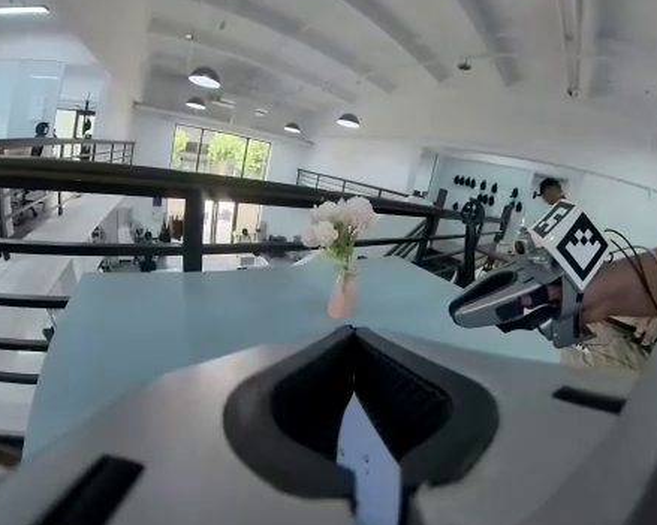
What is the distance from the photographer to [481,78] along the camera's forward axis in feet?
9.362

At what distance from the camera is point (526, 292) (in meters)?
0.191

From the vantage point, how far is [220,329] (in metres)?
0.446

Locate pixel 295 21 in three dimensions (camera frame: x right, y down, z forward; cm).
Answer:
(-69.7, -417.4, 261.1)

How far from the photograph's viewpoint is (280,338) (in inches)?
18.42

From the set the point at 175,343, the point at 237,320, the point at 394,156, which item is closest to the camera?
the point at 175,343

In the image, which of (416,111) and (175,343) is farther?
(416,111)

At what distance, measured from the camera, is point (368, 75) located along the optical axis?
390.9 centimetres

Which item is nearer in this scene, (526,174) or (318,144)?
(526,174)

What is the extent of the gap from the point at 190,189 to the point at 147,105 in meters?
7.150

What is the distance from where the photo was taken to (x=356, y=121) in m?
4.201

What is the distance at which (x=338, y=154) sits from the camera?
19.680 feet

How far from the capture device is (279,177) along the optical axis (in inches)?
250.00

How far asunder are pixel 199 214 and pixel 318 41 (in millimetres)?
4691

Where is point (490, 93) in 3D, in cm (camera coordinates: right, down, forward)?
(312.0, -314.3, 293.6)

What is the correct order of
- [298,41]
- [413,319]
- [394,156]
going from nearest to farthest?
[413,319]
[298,41]
[394,156]

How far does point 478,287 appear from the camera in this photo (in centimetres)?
26.6

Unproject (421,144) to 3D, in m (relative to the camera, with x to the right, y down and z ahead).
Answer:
(2.059, -2.581, 4.298)

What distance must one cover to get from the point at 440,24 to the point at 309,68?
3212 millimetres

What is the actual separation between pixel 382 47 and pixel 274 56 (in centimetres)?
246.2

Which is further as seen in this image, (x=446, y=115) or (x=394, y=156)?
(x=394, y=156)

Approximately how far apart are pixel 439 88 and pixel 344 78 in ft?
7.459

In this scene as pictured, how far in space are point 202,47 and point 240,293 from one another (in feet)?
18.270
